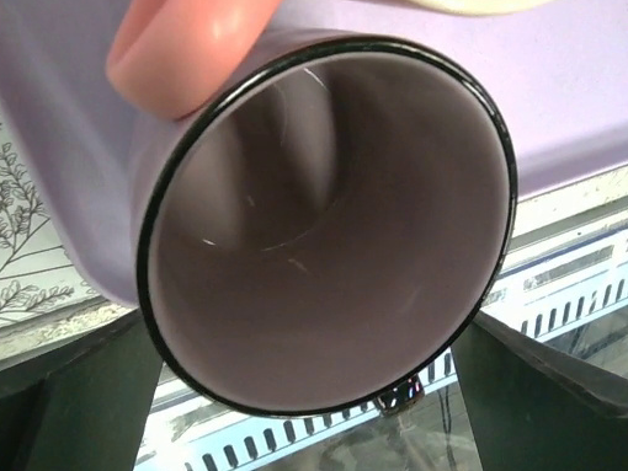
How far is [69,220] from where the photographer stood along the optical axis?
6.32 inches

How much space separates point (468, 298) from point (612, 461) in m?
0.057

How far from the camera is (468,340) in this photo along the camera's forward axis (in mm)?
133

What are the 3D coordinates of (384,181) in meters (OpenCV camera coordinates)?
(0.022, -0.017, 0.153)

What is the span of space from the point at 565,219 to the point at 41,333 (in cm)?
25.9

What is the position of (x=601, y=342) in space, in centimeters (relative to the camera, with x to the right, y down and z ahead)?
(20.2, 7.5, 32.9)

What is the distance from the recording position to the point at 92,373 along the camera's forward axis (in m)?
0.101

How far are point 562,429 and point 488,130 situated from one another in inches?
2.37

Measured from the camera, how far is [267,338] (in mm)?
132

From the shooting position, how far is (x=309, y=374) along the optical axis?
0.126 metres

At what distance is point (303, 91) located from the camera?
0.160 metres

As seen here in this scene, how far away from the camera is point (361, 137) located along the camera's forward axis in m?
0.158

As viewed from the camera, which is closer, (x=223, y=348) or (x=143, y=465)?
(x=223, y=348)

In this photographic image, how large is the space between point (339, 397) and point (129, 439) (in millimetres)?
55

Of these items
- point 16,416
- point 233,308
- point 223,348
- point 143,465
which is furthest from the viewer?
point 143,465

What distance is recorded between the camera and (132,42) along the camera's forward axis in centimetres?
7.5

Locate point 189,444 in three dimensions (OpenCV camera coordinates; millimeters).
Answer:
(-61, 102, 229)

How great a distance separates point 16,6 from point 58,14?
0.010 metres

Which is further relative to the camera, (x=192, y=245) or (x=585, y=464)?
(x=192, y=245)

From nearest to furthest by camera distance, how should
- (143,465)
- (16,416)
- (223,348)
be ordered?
1. (16,416)
2. (223,348)
3. (143,465)

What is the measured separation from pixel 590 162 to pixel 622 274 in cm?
10.5

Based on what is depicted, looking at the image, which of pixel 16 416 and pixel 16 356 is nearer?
pixel 16 416

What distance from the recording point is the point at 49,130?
14.9 cm
